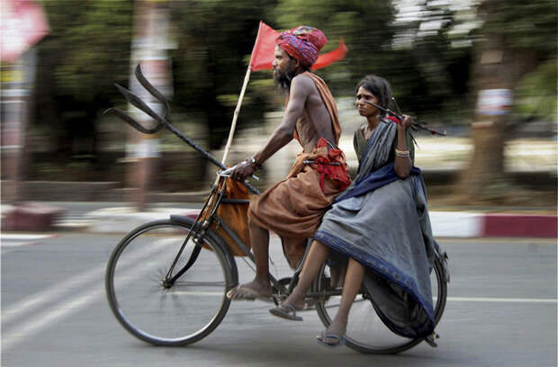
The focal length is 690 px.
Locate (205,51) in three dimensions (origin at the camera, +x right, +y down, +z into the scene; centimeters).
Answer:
(-114, -205, 1067)

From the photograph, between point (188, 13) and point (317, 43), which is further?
point (188, 13)

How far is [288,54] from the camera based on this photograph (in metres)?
3.68

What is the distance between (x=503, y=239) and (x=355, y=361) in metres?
4.15

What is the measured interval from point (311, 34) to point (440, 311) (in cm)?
170

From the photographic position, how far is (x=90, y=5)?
10.6m

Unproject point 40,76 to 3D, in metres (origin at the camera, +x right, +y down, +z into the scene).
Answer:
(-4.04, -1.80, 11.60)

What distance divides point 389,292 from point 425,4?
6.73 meters

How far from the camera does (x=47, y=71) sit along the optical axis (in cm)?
1147

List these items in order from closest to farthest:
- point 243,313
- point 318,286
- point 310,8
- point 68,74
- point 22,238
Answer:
point 318,286, point 243,313, point 22,238, point 310,8, point 68,74

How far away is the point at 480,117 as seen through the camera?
9.19 metres

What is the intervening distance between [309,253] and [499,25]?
6214 mm

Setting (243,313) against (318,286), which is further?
(243,313)

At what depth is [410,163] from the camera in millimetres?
3484

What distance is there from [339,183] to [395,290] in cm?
63

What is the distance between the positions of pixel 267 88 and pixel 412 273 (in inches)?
248

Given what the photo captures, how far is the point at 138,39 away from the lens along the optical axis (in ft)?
27.5

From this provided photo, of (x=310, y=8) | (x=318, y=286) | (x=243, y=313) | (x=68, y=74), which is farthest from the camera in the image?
(x=68, y=74)

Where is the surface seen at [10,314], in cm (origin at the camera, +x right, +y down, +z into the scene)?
(-180, 88, 459)

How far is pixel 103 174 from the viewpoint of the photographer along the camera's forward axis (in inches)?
483

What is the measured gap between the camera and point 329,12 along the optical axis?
900cm

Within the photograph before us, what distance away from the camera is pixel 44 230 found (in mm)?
7922
